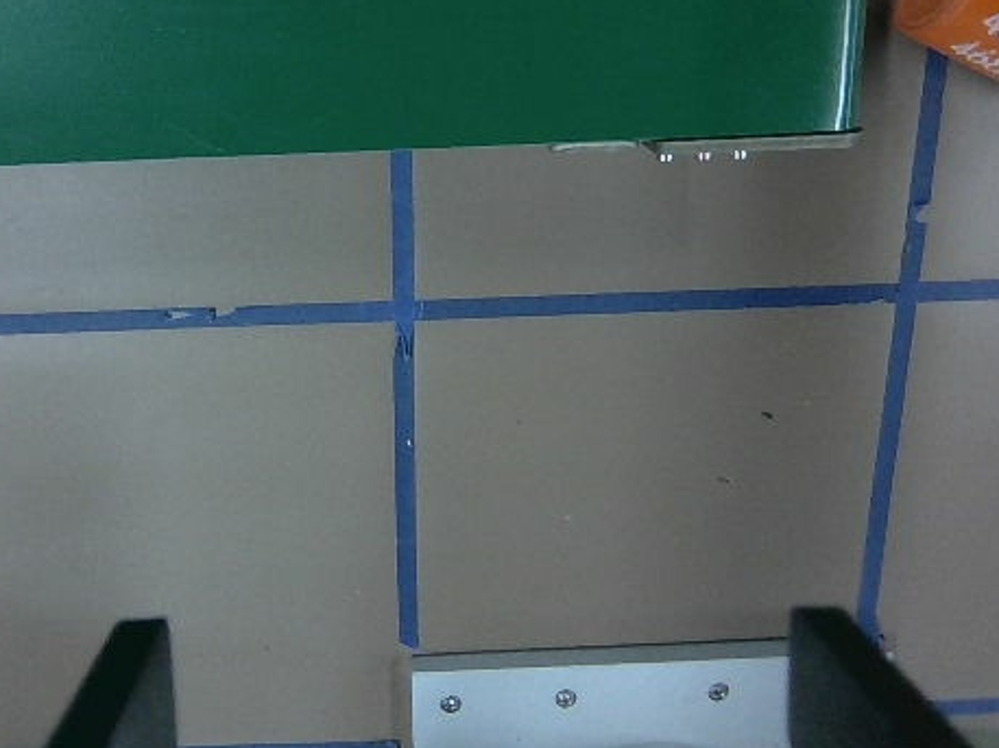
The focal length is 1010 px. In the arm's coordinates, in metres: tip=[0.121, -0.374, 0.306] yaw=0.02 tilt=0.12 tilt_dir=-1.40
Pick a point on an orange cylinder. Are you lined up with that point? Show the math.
Orange cylinder: pixel (978, 3)
Going straight down, the gripper lands at: (413, 243)
Offset right in the picture ≈ 0.225 m
Offset up in the picture ≈ 0.100 m
Picture right, in the arm's axes = (cos(yaw), sin(yaw)) = (cos(0.02), sin(0.02)) = (1.000, 0.020)
Picture up, in the arm's axes = (-sin(yaw), cos(yaw)) = (-0.020, 1.000)
Move = offset right × picture right + offset up × picture up = 0.225 × (1.000, 0.020) + 0.100 × (-0.020, 1.000) = (0.223, 0.105) m
Target = tip + move = (0.121, -0.374) + (0.223, 0.105) = (0.344, -0.269) m
Length of the move = √(0.223² + 0.105²) = 0.246 m
Lined up (within 0.02 m)? 0.246 ≥ 0.02, so no
